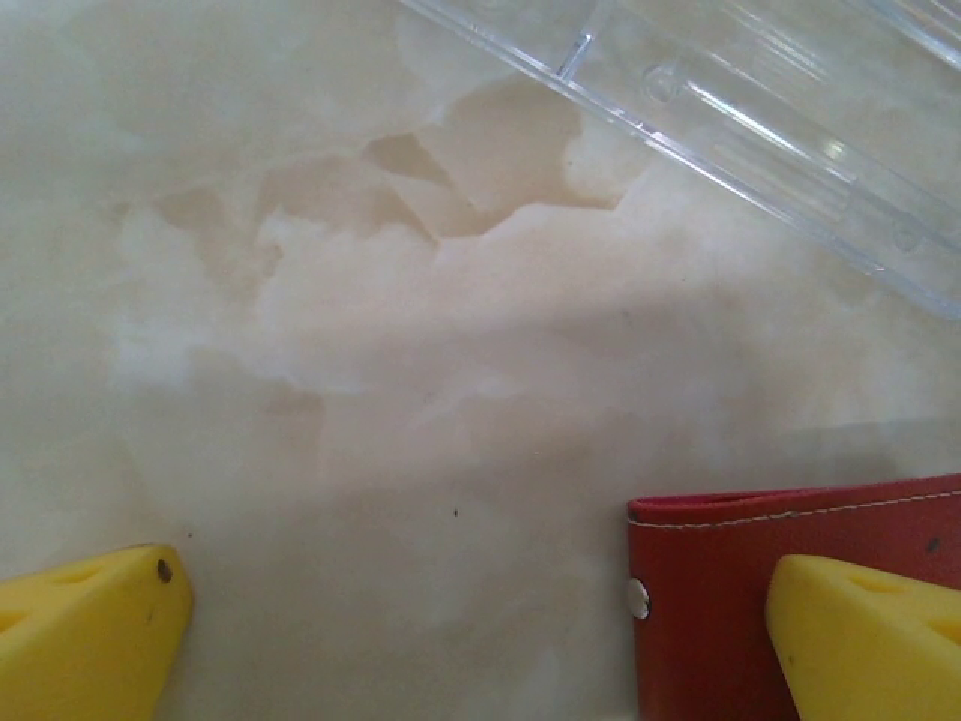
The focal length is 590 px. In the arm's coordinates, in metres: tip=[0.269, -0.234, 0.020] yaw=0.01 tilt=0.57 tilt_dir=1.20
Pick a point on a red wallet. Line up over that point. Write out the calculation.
Red wallet: at (706, 552)
Going straight down, the gripper lands at: (463, 565)
Offset right in the image ≈ 0.037 m
Offset up in the image ≈ 0.004 m
Image right, in the arm's axes = (cos(yaw), sin(yaw)) = (cos(0.01), sin(0.01)) = (1.000, 0.010)
Image up, in the arm's axes = (-sin(yaw), cos(yaw)) = (-0.010, 1.000)
Move = offset right × image right + offset up × image up = 0.037 × (1.000, 0.010) + 0.004 × (-0.010, 1.000) = (0.037, 0.004) m
New position = tip + move = (0.269, -0.234) + (0.037, 0.004) = (0.306, -0.230) m
Distance to move = √(0.037² + 0.004²) = 0.037 m
Lined up to begin with (within 0.02 m)? 0.037 ≥ 0.02, so no
